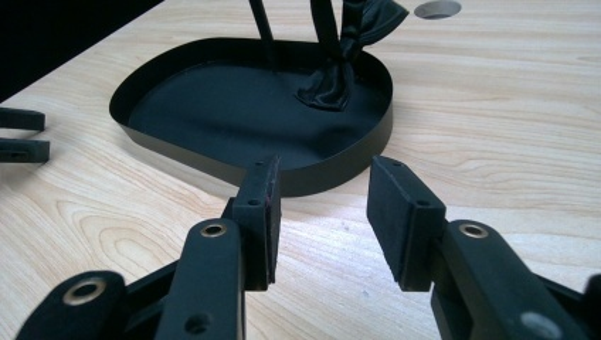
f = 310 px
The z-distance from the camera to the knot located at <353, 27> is 0.202 meters.
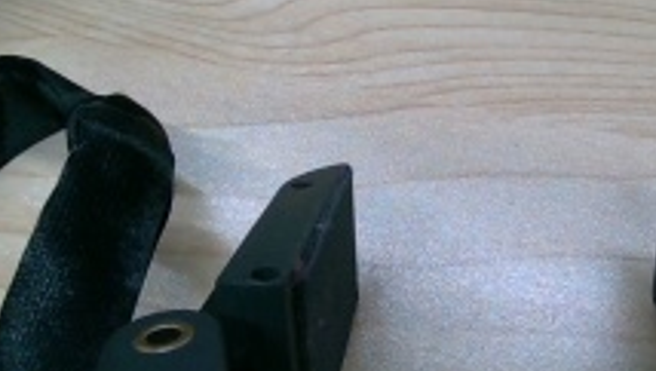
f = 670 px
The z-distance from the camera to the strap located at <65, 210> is 0.095 meters.
